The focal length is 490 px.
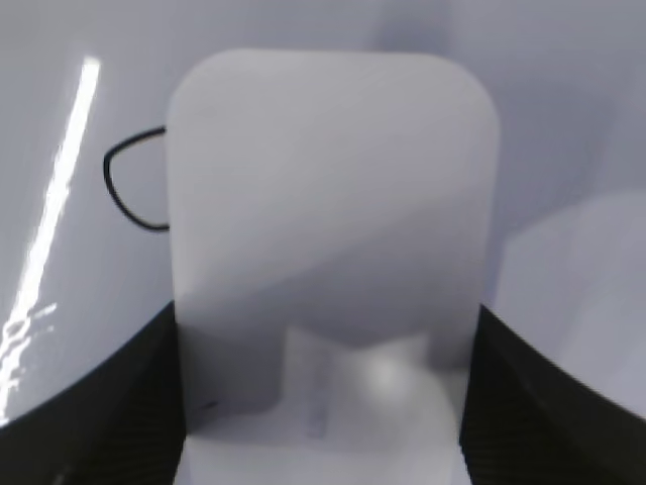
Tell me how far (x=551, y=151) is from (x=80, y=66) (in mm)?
158

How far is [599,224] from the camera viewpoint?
159mm

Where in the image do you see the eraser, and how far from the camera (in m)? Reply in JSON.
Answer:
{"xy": [333, 223], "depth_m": 0.095}

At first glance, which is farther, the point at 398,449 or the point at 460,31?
the point at 460,31

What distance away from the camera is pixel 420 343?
0.100 metres

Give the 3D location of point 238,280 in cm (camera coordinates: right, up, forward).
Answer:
(-1.7, -1.1, 9.8)

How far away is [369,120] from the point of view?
3.64 inches

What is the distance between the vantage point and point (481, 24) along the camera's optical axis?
152 millimetres

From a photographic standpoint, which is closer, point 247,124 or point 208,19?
point 247,124

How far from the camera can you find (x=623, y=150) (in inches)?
6.05

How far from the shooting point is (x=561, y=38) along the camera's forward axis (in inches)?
5.89

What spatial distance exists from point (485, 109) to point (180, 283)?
0.223 feet

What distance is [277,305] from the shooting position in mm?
99

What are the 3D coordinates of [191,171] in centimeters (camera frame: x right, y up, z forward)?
(-2.5, 1.0, 9.4)

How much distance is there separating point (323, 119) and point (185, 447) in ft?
0.247

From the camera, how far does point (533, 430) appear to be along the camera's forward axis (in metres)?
0.073

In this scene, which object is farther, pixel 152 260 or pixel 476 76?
pixel 152 260

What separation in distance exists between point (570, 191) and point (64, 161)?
0.564 ft
